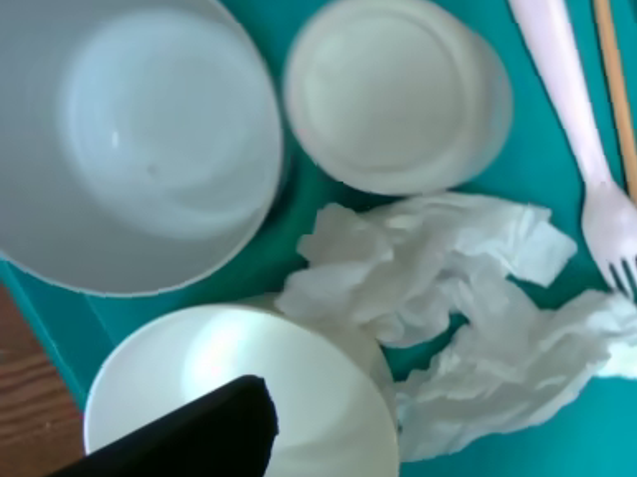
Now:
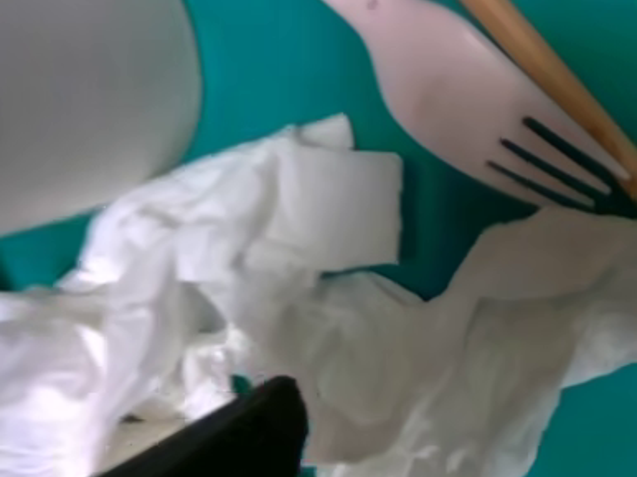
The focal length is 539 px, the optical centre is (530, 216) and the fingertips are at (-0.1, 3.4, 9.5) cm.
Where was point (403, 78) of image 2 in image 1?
[600, 217]
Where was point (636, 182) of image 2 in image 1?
out of view
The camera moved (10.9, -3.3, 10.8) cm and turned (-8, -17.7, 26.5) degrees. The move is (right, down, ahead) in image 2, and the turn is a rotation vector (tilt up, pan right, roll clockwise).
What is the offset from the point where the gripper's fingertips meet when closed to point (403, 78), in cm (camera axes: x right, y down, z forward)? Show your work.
In image 1: (600, 217)
Lens distortion: small
Without the rotation = (600, 217) rotated by (8, 17.7, -26.5) degrees = (752, 64)
Shift in x = 752 − 403 = 349 px
Pixels from centre = 752 − 530 = 222 px
Depth = (focal length × move right − pixels from centre × move ahead) / shift = (539 × 10.9 − 222 × 10.8) / 349 = (5875.1 − 2397.6) / 349 = 3477.5 / 349 = 10.0 cm
Right of the camera = (x − centre x) × depth / focal length = (403 − 530) × 10.0 / 539 = -2.4 cm
Down from the camera = (y − centre y) × depth / focal length = (78 − 216) × 10.0 / 539 = -2.6 cm
From the fingertips = (right, down, depth) − fingertips = (-2.4, -2.6, 10.0) − (-0.1, 3.4, 9.5) = (-2.3, -6.0, 0.5) cm
Would the fingertips close on that exact spot? no
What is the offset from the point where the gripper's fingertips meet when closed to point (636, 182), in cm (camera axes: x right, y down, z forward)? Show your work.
In image 1: out of view, so can't triangulate
Depth by eye ≈ 10.6 cm
Right of the camera = (x − centre x) × depth / focal length = (636 − 530) × 10.6 / 539 = 2.1 cm
Down from the camera = (y − centre y) × depth / focal length = (182 − 216) × 10.6 / 539 = -0.7 cm
From the fingertips = (right, down, depth) − fingertips = (2.1, -0.7, 10.6) − (-0.1, 3.4, 9.5) = (2.2, -4.1, 1.1) cm
Would the fingertips close on that exact spot? no
